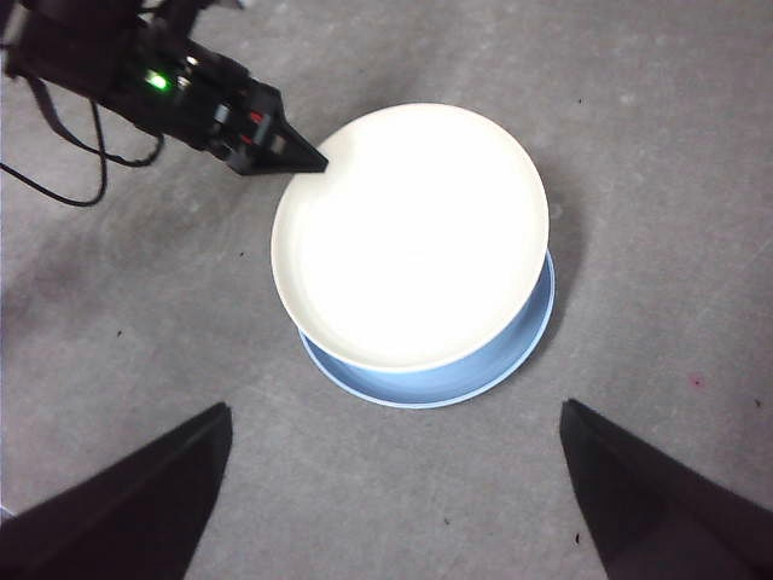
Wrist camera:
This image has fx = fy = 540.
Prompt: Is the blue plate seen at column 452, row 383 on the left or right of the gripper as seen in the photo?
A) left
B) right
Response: B) right

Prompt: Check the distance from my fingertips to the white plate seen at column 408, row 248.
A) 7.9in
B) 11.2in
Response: B) 11.2in

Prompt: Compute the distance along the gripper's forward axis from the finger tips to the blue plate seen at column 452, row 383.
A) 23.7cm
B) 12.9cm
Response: A) 23.7cm

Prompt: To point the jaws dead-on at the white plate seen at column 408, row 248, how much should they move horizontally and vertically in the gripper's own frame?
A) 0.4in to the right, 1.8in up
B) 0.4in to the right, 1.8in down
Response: B) 0.4in to the right, 1.8in down

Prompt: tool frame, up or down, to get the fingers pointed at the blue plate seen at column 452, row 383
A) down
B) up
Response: A) down

